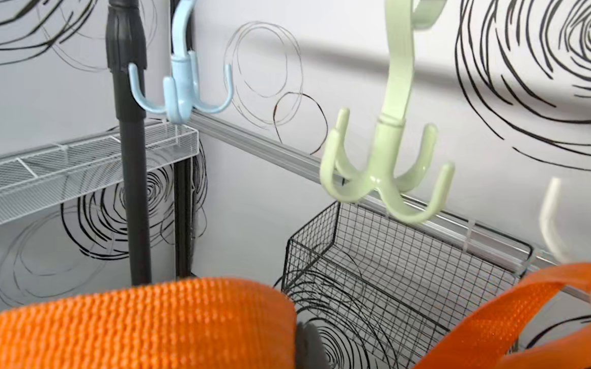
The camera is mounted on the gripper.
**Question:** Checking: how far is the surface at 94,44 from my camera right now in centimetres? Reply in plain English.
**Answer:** Measured from the camera, the surface at 94,44 is 57.9 cm away.

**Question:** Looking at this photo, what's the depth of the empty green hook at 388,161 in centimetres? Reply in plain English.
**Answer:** The camera is separated from the empty green hook at 388,161 by 18.6 cm.

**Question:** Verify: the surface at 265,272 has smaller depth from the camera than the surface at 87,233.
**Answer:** No

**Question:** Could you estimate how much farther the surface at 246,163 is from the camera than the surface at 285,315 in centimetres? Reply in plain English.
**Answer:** Along the viewing axis, the surface at 246,163 lies beyond the surface at 285,315 by 66.1 cm.

